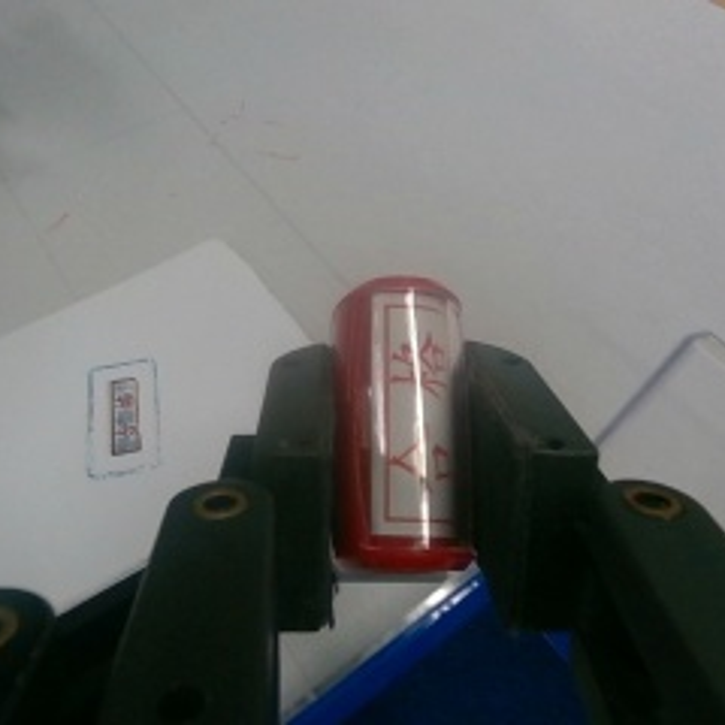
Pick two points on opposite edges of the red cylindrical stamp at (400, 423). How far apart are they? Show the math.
Actual size ≈ 4.3 cm
Edge pixels: (399, 276), (403, 572)
Size in the image = √((403 - 399)² + (572 - 276)²) = 296 px
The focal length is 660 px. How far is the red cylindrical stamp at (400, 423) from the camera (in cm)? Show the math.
Depth = focal length × actual size / size in the image = 660 × 4.3 / 296 = 9.6 cm
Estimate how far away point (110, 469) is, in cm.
21.3
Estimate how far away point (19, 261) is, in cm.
26.7
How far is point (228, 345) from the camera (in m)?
0.240
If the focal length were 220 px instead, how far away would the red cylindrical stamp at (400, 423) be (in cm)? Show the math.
Depth = focal length × actual size / size in the image = 220 × 4.3 / 296 = 3.2 cm
